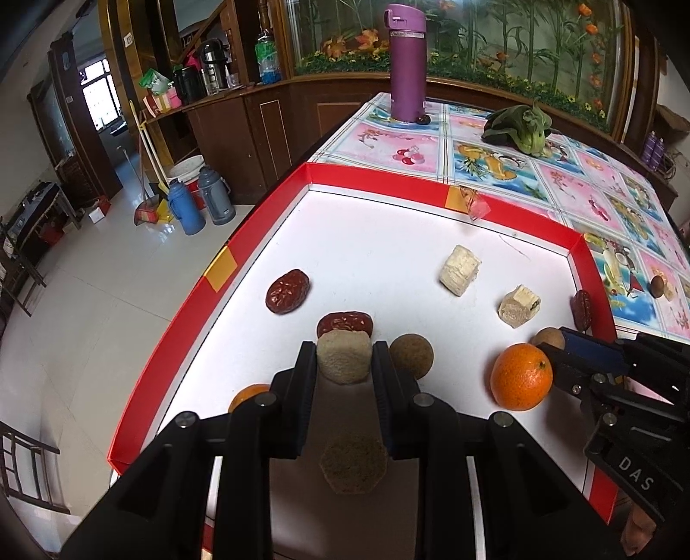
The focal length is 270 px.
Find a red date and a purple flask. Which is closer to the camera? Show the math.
Red date: pixel (345, 322), depth ≈ 12.4 cm
Purple flask: pixel (408, 62), depth ≈ 29.4 cm
Compare the depths: 12.4 < 29.4
Closer to the camera: red date
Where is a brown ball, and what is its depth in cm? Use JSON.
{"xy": [411, 356], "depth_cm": 11.3}
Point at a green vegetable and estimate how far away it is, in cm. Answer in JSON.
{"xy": [520, 127], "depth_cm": 27.3}
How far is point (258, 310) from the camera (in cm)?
15.0
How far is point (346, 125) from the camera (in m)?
0.332
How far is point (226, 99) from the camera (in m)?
0.967
